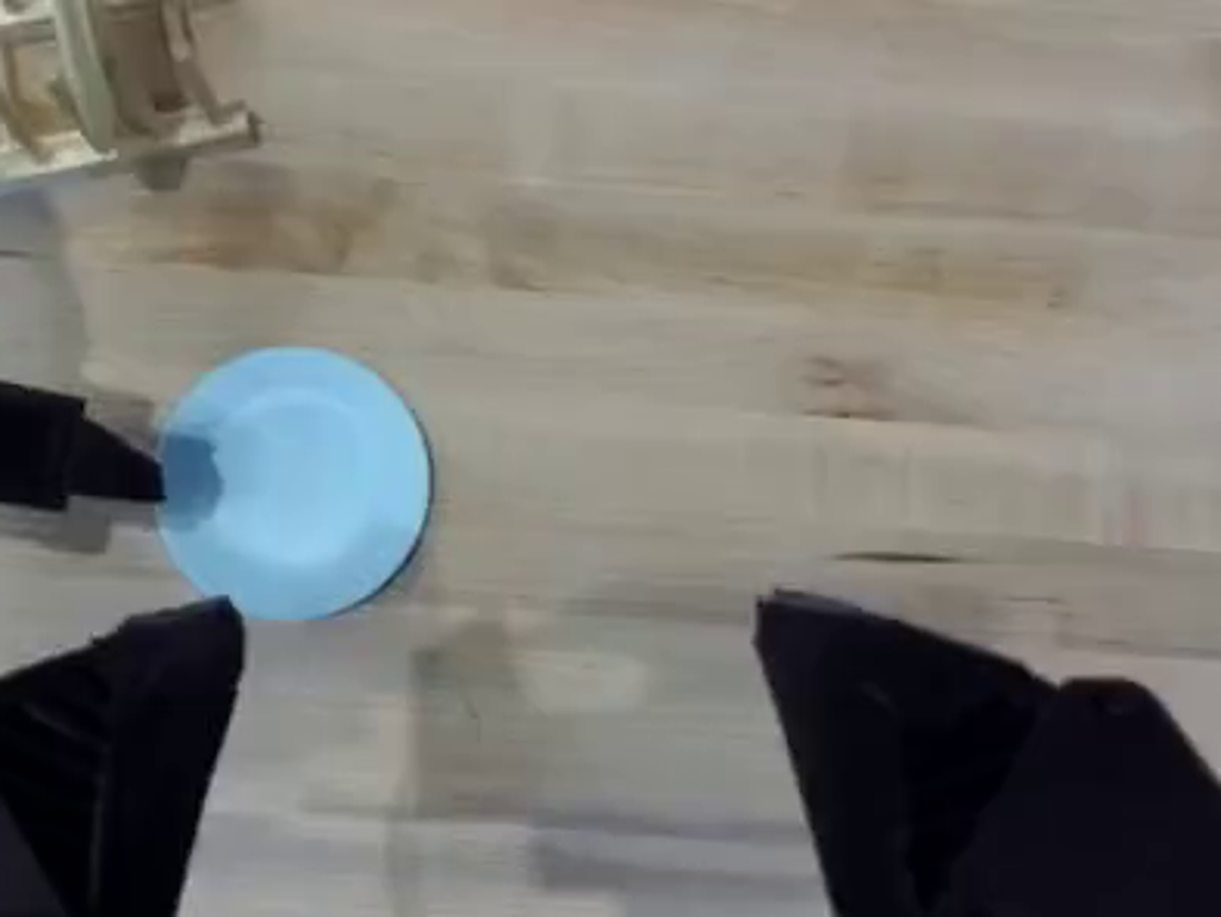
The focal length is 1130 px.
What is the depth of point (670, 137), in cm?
49.2
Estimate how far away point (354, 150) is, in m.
0.492
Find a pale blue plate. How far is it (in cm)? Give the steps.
Location: (295, 450)
Edges: (294, 348), (294, 618)
Span in the image = 618 - 348 = 270 px
True span ≈ 11.3 cm
Distance from the camera = focal length * true span / span in the image = 1130 * 11.3 / 270 = 47.3 cm
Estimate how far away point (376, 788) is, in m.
0.464
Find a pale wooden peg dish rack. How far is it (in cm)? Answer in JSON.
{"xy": [110, 106], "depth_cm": 42.6}
